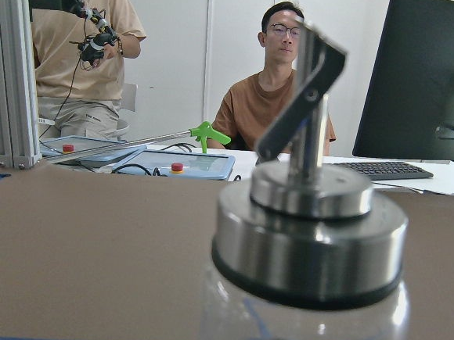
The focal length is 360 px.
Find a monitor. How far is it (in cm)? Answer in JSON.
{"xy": [437, 66], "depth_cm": 71.1}
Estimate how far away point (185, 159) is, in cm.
106.1
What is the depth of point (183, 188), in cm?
58.7
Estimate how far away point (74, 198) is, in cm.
51.3
